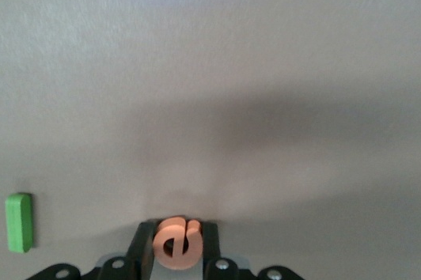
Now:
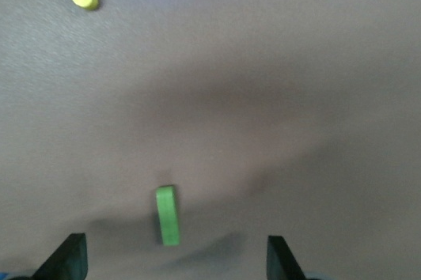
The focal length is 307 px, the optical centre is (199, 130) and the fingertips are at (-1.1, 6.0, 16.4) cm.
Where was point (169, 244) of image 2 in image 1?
[13, 250]
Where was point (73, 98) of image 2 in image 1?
out of view
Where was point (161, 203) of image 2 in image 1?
[9, 209]
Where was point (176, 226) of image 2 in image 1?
[21, 235]
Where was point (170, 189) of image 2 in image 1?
[20, 198]
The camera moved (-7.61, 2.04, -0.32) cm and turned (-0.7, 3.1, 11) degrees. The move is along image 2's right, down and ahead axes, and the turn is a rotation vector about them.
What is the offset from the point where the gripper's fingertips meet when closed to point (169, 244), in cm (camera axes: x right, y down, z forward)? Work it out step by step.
In image 1: (13, 250)
Lens distortion: small
Without the rotation = (13, 250) rotated by (0.7, -3.1, -11) degrees = (18, 285)
Parallax in x = 18 - 169 = -151 px
Pixels from centre = 18 - 199 = -181 px
Depth = (focal length * move right - pixels from centre * move ahead) / parallax = (307 * (-7.61) - (-181) * (-0.32)) / (-151) = (-2336.27 - 57.92) / (-151) = -2394.19 / (-151) = 15.9 cm
Right of the camera = (x - centre x) * depth / focal length = (169 - 199) * 15.9 / 307 = -1.6 cm
Down from the camera = (y - centre y) * depth / focal length = (244 - 130) * 15.9 / 307 = 5.9 cm
Offset = (right, down, depth) - fingertips = (-1.6, 5.9, 15.9) - (-1.1, 6.0, 16.4) = (-0.5, -0.1, -0.5) cm
Would closing now pinch that exact spot? yes
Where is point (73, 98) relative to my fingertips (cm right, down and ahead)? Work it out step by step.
In image 1: out of view, so can't triangulate
Depth ~ 14.7 cm
Right of the camera = (x - centre x) * depth / focal length = (73 - 199) * 14.7 / 307 = -6.0 cm
Down from the camera = (y - centre y) * depth / focal length = (98 - 130) * 14.7 / 307 = -1.5 cm
Offset = (right, down, depth) - fingertips = (-6.0, -1.5, 14.7) - (-1.1, 6.0, 16.4) = (-4.9, -7.5, -1.7) cm
Would closing now pinch that exact spot? no
